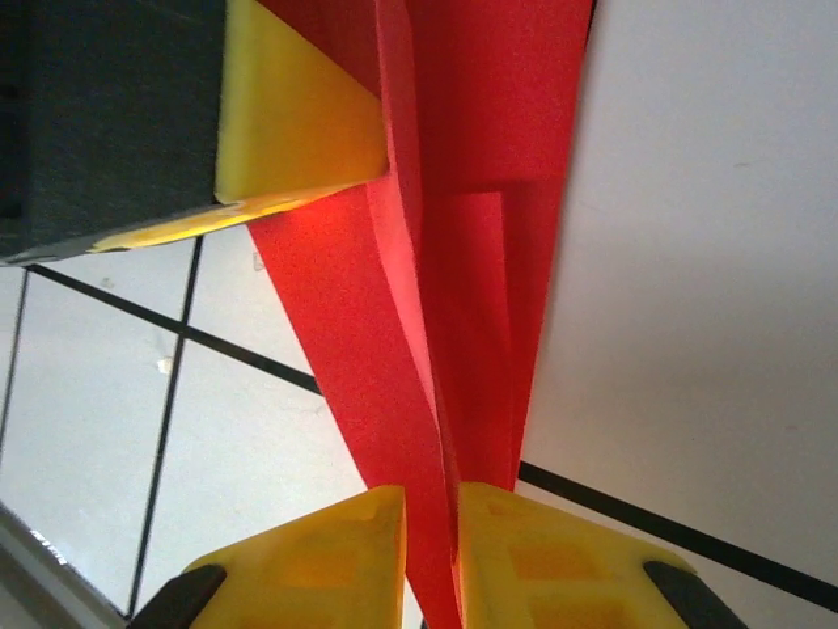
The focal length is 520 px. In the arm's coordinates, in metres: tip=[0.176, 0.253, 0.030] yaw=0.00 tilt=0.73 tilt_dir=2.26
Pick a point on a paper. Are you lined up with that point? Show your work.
Paper: at (458, 262)
Where the gripper would land, going straight down: (476, 486)
Gap right in the image ≈ 0.000 m
Gap up in the image ≈ 0.047 m
Image right, in the arm's axes = (cos(yaw), sin(yaw)) = (cos(0.00), sin(0.00)) = (1.000, 0.000)
Image up, in the arm's axes = (-sin(yaw), cos(yaw)) = (0.000, 1.000)
Move = gap right × image right + gap up × image up = 0.000 × (1.000, 0.000) + 0.047 × (0.000, 1.000) = (0.000, 0.047) m
New position = tip + move = (0.176, 0.253) + (0.000, 0.047) = (0.176, 0.300) m
Distance to move = √(0.000² + 0.047²) = 0.047 m
Lined up (within 0.02 m)? 0.047 ≥ 0.02, so no
